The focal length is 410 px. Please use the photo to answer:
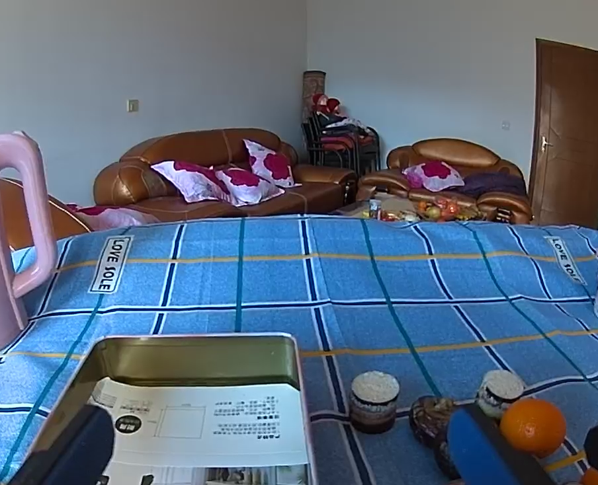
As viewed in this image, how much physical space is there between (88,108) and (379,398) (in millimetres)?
2691

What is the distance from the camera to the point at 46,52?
1.925 meters

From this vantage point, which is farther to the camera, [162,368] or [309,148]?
[309,148]

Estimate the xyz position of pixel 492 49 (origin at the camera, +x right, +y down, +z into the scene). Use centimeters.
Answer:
(203.5, -209.8, 358.1)

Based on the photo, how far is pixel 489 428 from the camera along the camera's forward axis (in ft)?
0.294

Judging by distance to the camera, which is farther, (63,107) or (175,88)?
(175,88)

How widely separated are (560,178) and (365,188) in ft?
7.164

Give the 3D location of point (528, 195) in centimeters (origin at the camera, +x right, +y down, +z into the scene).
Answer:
(243.3, -56.6, 379.0)

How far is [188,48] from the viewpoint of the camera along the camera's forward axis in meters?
2.952

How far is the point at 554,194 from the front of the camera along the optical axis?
3.669 metres

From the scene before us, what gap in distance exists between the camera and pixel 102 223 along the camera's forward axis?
1344mm

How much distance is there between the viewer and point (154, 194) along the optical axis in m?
2.372

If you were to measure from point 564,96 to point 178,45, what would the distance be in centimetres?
372.0

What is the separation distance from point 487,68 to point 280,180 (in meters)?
2.578

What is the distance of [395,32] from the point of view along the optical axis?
13.086ft

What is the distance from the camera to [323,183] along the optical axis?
3468 millimetres

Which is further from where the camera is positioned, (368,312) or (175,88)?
(175,88)
